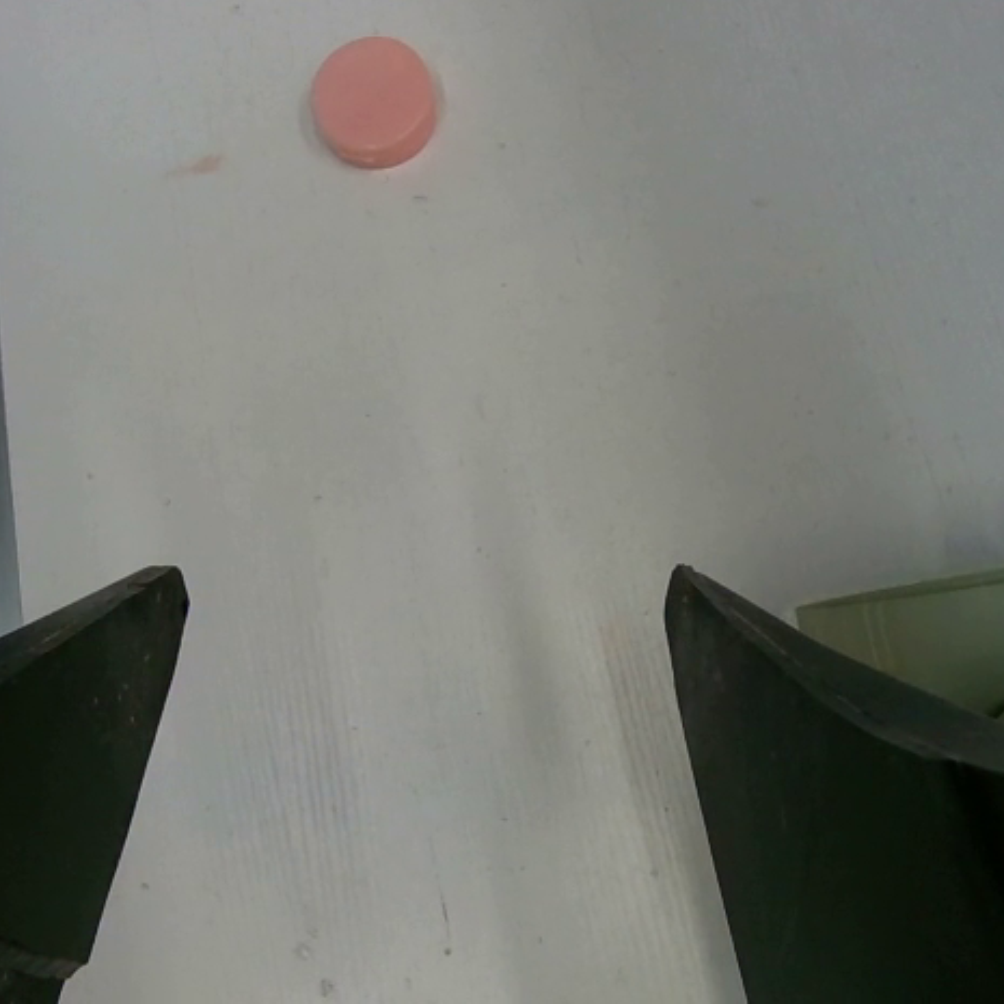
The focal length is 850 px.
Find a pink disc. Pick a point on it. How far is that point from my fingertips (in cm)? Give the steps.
Where the fingertips would meet: at (422, 592), depth ≈ 14.9 cm
Pink disc: at (374, 102), depth ≈ 37.6 cm
Forward = object depth − fingertip depth = 37.6 − 14.9 = 22.7 cm
Right of the fingertips ≈ -3.1 cm
Down from the fingertips ≈ -19.4 cm
Distance = √(forward² + right² + down²) = √(22.7² + (-3.1)² + (-19.4)²) = 30.0 cm
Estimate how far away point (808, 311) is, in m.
0.36
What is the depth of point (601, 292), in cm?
36.8
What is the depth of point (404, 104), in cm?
37.5
